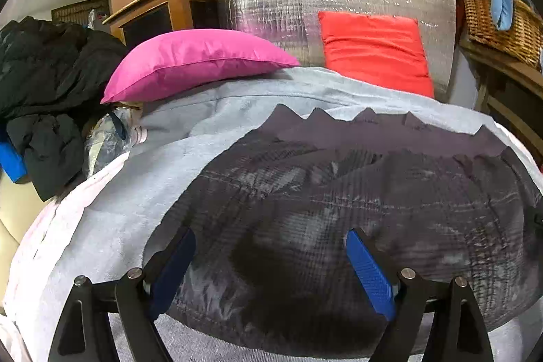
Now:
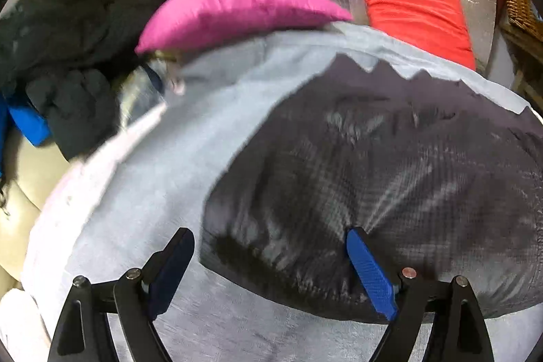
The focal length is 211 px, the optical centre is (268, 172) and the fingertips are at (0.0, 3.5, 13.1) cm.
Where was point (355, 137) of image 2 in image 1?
[266, 193]
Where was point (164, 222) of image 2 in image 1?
[120, 265]
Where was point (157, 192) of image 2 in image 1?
[115, 239]
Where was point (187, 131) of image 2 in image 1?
[144, 182]
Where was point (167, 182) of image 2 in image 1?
[124, 230]
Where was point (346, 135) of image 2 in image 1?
[256, 192]
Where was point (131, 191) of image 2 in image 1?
[96, 235]
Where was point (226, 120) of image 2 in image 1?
[175, 173]
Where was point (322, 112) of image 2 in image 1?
[237, 172]
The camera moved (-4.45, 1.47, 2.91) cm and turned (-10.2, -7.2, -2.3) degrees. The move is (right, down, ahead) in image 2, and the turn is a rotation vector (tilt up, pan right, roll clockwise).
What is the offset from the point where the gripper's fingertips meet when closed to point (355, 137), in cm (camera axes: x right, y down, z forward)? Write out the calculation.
Match in image 1: (266, 193)
Lens distortion: too large to triangulate
Depth ≈ 14.5 cm
Right of the camera ≈ 6.4 cm
Down from the camera ≈ -2.5 cm
Offset = (right, down, depth) - fingertips = (6.4, -2.5, 14.5) - (0.0, 3.5, 13.1) = (6.4, -6.0, 1.4) cm
Between the fingers? no
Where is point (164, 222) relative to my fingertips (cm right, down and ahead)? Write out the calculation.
Match in image 1: (120, 265)
Lens distortion: too large to triangulate
Depth ≈ 18.5 cm
Right of the camera ≈ -10.3 cm
Down from the camera ≈ 5.0 cm
Offset = (right, down, depth) - fingertips = (-10.3, 5.0, 18.5) - (0.0, 3.5, 13.1) = (-10.3, 1.5, 5.4) cm
Between the fingers? no
